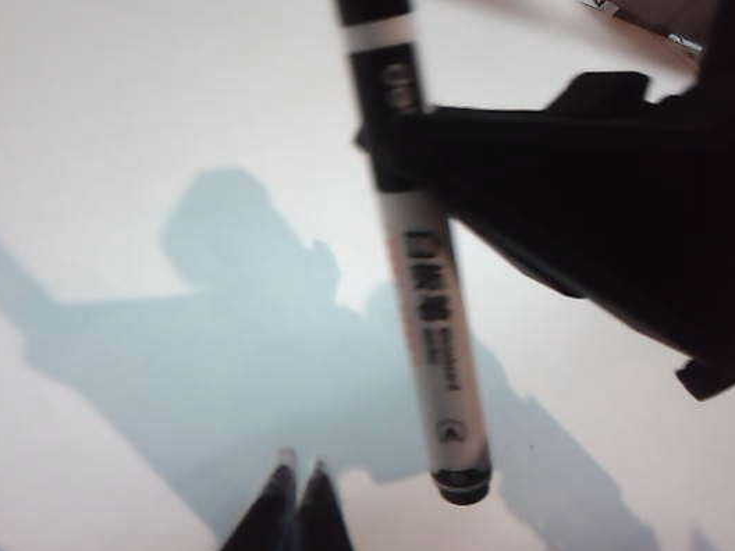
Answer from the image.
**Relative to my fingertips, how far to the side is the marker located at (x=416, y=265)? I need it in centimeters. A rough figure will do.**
Should be 2 centimeters right.

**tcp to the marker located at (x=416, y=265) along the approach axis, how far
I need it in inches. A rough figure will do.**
2 inches or so.

